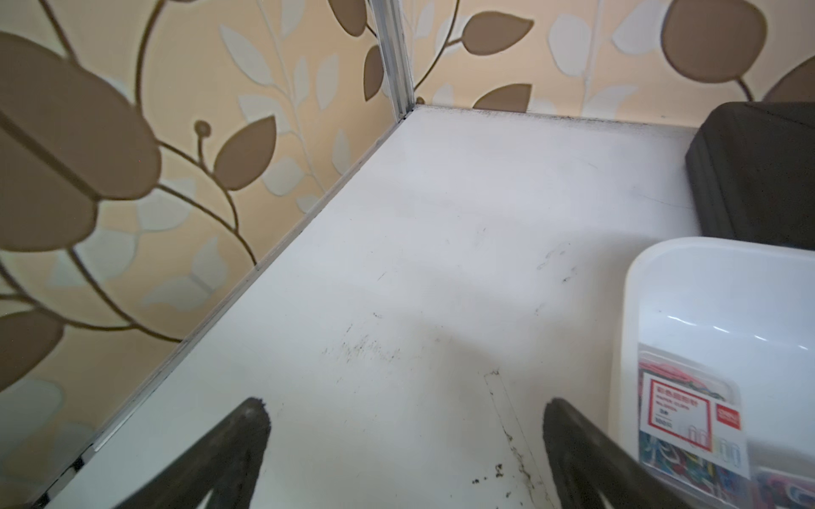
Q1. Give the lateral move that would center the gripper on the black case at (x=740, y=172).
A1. Right by 272 mm.

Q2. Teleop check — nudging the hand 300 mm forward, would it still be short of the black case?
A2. No.

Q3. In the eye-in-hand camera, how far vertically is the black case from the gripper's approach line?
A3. Up by 39 mm.

